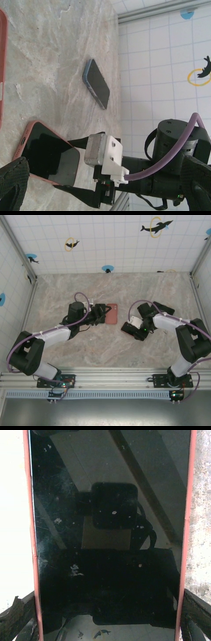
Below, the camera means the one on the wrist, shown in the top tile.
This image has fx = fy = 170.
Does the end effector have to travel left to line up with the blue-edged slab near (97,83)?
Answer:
Yes.
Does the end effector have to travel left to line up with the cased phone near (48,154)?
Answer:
Yes.
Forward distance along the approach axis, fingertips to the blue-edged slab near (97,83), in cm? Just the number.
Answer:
36
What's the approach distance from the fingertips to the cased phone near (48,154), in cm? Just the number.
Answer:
14
